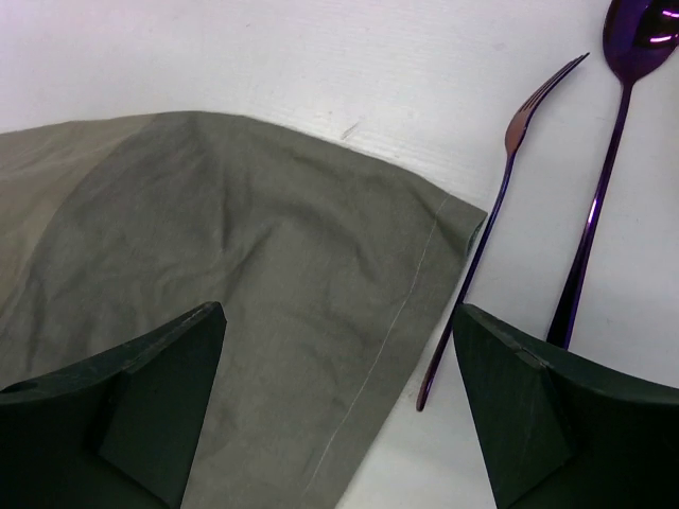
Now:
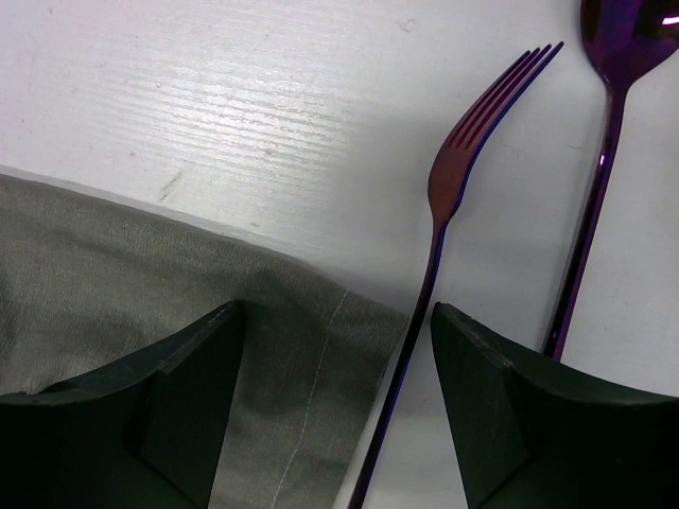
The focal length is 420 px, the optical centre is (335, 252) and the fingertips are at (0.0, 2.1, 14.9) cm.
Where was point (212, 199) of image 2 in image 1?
[374, 140]
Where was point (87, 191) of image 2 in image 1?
[302, 131]
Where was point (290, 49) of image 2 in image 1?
[428, 58]
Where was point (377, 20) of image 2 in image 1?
[480, 44]
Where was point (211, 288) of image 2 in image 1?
[366, 189]
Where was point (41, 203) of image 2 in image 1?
[278, 134]
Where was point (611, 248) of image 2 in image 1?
[624, 182]
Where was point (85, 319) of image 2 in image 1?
[288, 204]
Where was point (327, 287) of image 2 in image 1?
[437, 192]
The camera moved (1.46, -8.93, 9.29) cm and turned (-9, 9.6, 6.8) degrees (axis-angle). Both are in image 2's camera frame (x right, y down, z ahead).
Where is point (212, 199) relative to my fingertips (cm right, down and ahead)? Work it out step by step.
Same point in image 1: (374, 140)
Lens distortion: small
With the camera's turn undone = (374, 140) rotated by (9, -9.6, -6.8) degrees = (285, 66)
Shift in y = 66 - 199 = -133 px
Pixels from centre = 66 - 252 = -186 px
Depth = (focal length * move down - pixels from centre * move ahead) / shift = (420 * (-8.93) - (-186) * 9.29) / (-133) = (-3750.6 - (-1727.94)) / (-133) = -2022.66 / (-133) = 15.2 cm
Right of the camera = (x - centre x) * depth / focal length = (212 - 335) * 15.2 / 420 = -4.5 cm
Down from the camera = (y - centre y) * depth / focal length = (199 - 252) * 15.2 / 420 = -1.9 cm
Offset = (right, down, depth) - fingertips = (-4.5, -1.9, 15.2) - (0.0, 2.1, 14.9) = (-4.5, -4.0, 0.3) cm
Would closing now pinch that exact spot? no
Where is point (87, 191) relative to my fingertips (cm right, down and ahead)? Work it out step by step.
Same point in image 1: (302, 131)
Lens distortion: small
With the camera's turn undone = (302, 131) rotated by (9, -9.6, -6.8) degrees = (205, 60)
Shift in y = 60 - 191 = -131 px
Pixels from centre = 60 - 252 = -192 px
Depth = (focal length * move down - pixels from centre * move ahead) / shift = (420 * (-8.93) - (-192) * 9.29) / (-131) = (-3750.6 - (-1783.68)) / (-131) = -1966.92 / (-131) = 15.0 cm
Right of the camera = (x - centre x) * depth / focal length = (87 - 335) * 15.0 / 420 = -8.9 cm
Down from the camera = (y - centre y) * depth / focal length = (191 - 252) * 15.0 / 420 = -2.2 cm
Offset = (right, down, depth) - fingertips = (-8.9, -2.2, 15.0) - (0.0, 2.1, 14.9) = (-8.9, -4.3, 0.1) cm
Would closing now pinch that exact spot? no
